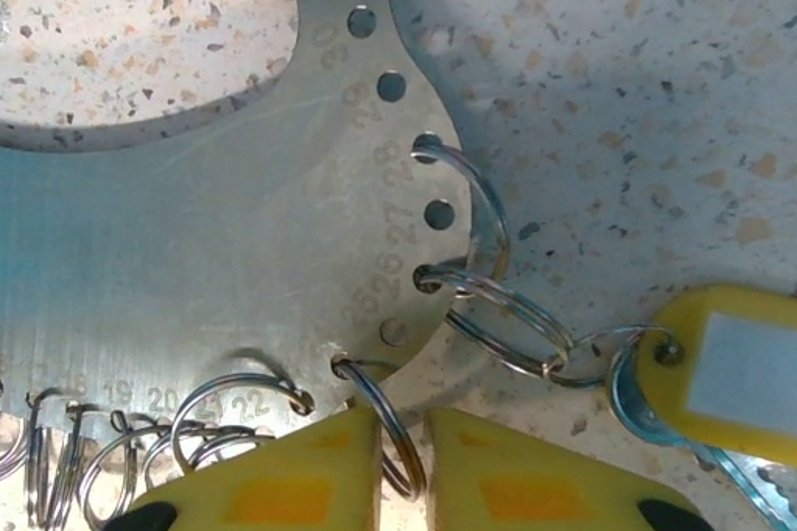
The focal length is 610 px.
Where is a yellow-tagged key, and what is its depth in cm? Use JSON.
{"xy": [780, 377], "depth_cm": 8.0}
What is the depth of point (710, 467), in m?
0.087
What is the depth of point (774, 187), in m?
0.080
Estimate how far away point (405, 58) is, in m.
0.088
